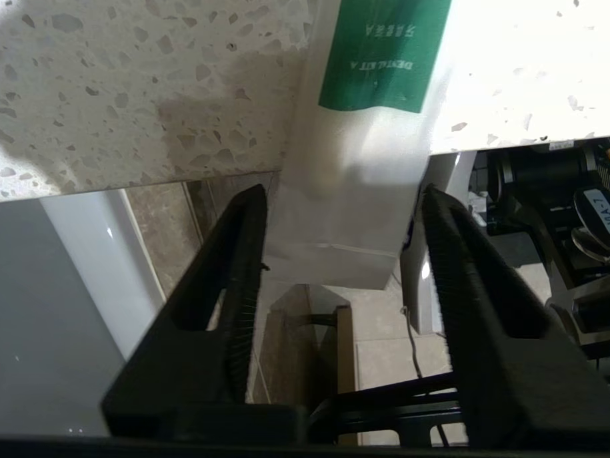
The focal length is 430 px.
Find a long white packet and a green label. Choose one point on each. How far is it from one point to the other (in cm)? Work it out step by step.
Long white packet: at (379, 56), depth ≈ 9.8 cm
Green label: at (391, 21), depth ≈ 9.4 cm
Gap in the image plane ≈ 0.6 cm
Depth gap = 9.8 − 9.4 = 0.4 cm
Straight-line distance = √(gap in the image plane² + depth gap²) = √(0.6² + 0.4²) = 0.7 cm
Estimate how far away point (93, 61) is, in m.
0.109
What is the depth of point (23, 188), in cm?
12.9
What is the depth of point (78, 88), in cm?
11.3
